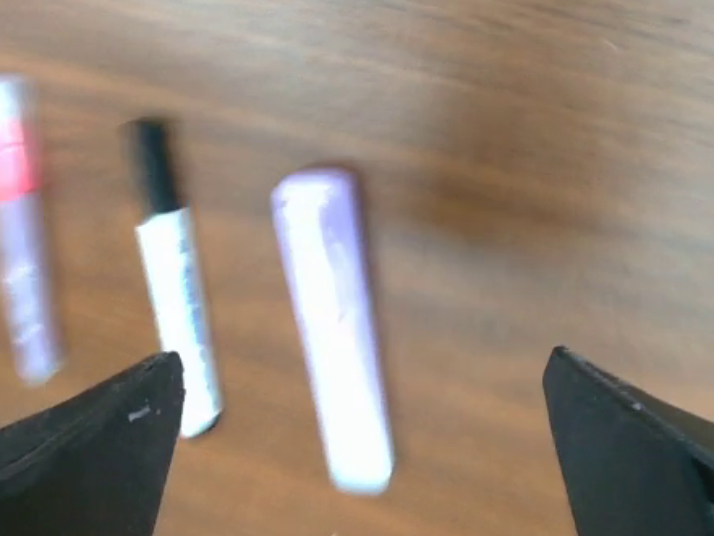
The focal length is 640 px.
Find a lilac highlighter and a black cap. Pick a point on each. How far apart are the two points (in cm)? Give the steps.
Lilac highlighter: pixel (316, 214), depth ~ 18.6 cm
Black cap: pixel (148, 133), depth ~ 19.7 cm
Difference across the image ~ 6.0 cm
Depth difference = 19.7 - 18.6 = 1.1 cm
Straight-line distance = sqrt(difference across the image**2 + depth difference**2) = sqrt(6.0**2 + 1.1**2) = 6.1 cm
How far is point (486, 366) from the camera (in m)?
0.212
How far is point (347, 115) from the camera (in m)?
0.183
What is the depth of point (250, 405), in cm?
24.4
